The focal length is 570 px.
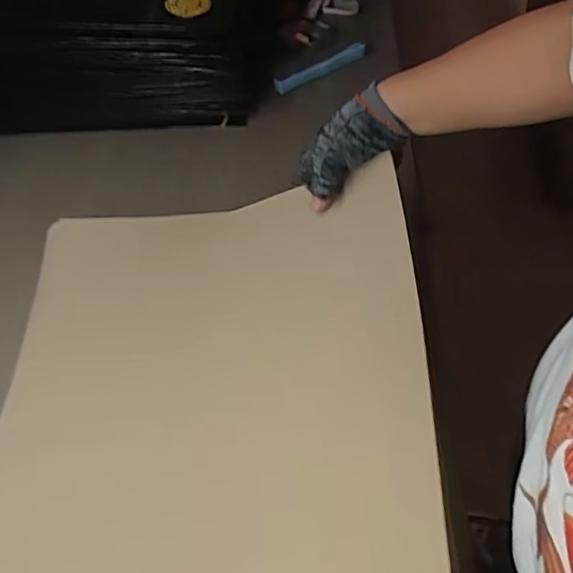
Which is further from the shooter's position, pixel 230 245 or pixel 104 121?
pixel 104 121

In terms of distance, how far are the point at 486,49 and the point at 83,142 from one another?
566 mm

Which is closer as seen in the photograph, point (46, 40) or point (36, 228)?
point (46, 40)

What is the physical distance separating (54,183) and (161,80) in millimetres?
198

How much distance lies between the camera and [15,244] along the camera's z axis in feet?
2.63

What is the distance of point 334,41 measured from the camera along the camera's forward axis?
0.83 m

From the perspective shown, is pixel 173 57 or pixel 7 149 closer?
pixel 173 57

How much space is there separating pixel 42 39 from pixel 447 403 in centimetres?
74.1

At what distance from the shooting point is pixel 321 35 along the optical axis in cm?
84.2

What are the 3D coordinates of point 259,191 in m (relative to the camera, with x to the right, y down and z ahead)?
(-0.036, -0.136, 0.810)

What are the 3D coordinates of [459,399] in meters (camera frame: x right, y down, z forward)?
(0.266, 0.169, 0.879)

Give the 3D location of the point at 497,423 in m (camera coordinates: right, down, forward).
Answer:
(0.331, 0.212, 0.895)

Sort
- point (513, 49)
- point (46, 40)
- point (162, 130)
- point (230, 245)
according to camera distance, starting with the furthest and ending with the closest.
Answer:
1. point (162, 130)
2. point (46, 40)
3. point (230, 245)
4. point (513, 49)

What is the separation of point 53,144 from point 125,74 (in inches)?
5.75

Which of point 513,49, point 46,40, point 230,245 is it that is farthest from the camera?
point 46,40

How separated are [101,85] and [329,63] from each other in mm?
305

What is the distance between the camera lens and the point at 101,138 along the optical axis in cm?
79.7

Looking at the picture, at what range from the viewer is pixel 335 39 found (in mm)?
835

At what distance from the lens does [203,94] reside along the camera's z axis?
751 mm

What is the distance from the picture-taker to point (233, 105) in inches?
30.37

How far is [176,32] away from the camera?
0.68m

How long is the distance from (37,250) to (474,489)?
0.89 meters

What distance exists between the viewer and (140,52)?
70.0 centimetres
